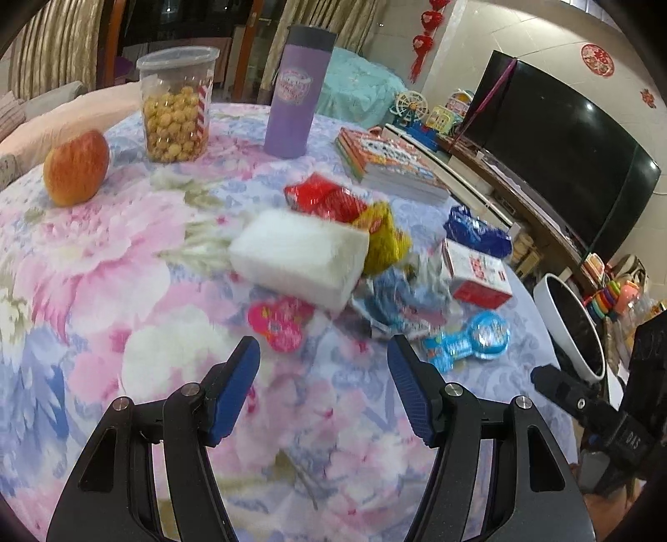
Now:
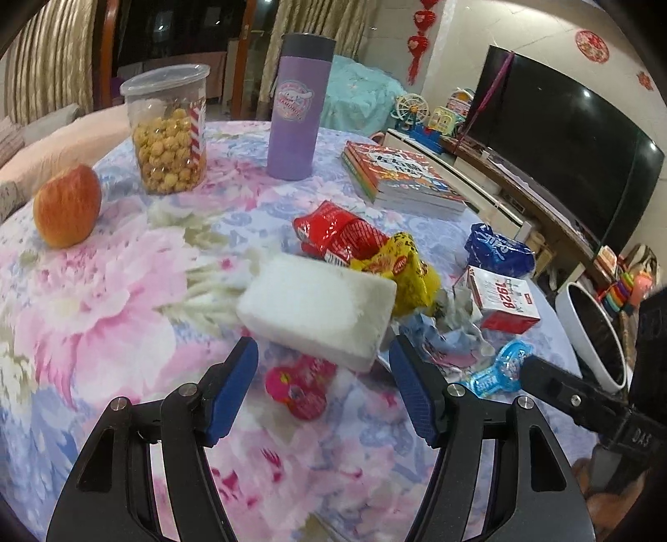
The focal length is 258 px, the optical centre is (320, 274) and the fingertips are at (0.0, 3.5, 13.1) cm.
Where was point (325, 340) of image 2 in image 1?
[303, 274]
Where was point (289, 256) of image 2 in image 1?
[278, 210]
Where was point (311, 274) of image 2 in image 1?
[295, 224]
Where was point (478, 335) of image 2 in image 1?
[446, 294]
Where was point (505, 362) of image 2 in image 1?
[476, 329]
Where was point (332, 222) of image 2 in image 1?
[318, 189]
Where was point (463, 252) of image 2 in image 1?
[442, 232]
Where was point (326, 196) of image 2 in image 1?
[316, 173]
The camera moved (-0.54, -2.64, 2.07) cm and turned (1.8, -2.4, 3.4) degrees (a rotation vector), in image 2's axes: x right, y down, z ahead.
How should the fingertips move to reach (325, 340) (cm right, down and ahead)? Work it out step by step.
In image 1: (303, 274)
Lens distortion: small
Corrected for the turn = (303, 274) rotated by (-1.8, 2.4, -3.4) degrees = (314, 283)
Disparity in y = 283 - 340 = -57 px
Pixels from centre = 283 - 274 = 9 px
Depth = (focal length · move down - pixels from centre · move ahead) / disparity = (258 · (-2.64) - 9 · 2.07) / (-57) = (-681.12 - 18.63) / (-57) = -699.75 / (-57) = 12.3 cm
Right of the camera = (x - centre x) · depth / focal length = (325 - 320) · 12.3 / 258 = 0.2 cm
Down from the camera = (y - centre y) · depth / focal length = (340 - 274) · 12.3 / 258 = 3.1 cm
From the fingertips = (right, down, depth) - fingertips = (0.2, 3.1, 12.3) - (0.0, 3.5, 13.1) = (0.2, -0.4, -0.8) cm
Between the fingers? yes
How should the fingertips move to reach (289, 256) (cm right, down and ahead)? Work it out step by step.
In image 1: (278, 210)
Lens distortion: small
Corrected for the turn = (278, 210) rotated by (-1.8, 2.4, -3.4) degrees = (286, 221)
Disparity in y = 221 - 256 = -35 px
Pixels from centre = 221 - 274 = -53 px
Depth = (focal length · move down - pixels from centre · move ahead) / disparity = (258 · (-2.64) - (-53) · 2.07) / (-35) = (-681.12 - (-109.71)) / (-35) = -571.41 / (-35) = 16.3 cm
Right of the camera = (x - centre x) · depth / focal length = (289 - 320) · 16.3 / 258 = -2.0 cm
Down from the camera = (y - centre y) · depth / focal length = (256 - 274) · 16.3 / 258 = -1.1 cm
From the fingertips = (right, down, depth) - fingertips = (-2.0, -1.1, 16.3) - (0.0, 3.5, 13.1) = (-2.0, -4.6, 3.2) cm
Between the fingers? no
